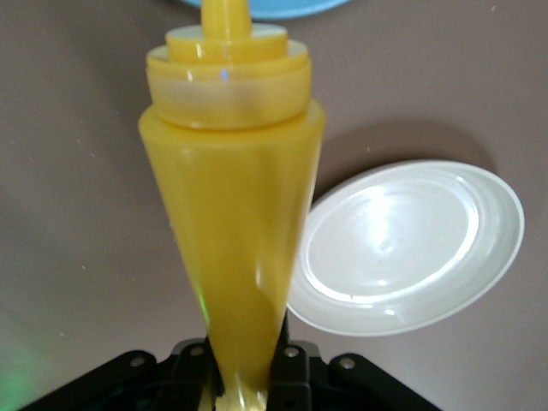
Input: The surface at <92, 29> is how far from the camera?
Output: about 17.9 cm
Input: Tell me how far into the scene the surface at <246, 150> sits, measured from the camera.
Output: about 8.6 cm
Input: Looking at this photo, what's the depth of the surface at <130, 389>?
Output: about 10.1 cm
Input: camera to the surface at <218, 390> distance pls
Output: about 12.5 cm
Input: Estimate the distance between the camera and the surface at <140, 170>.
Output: about 23.3 cm
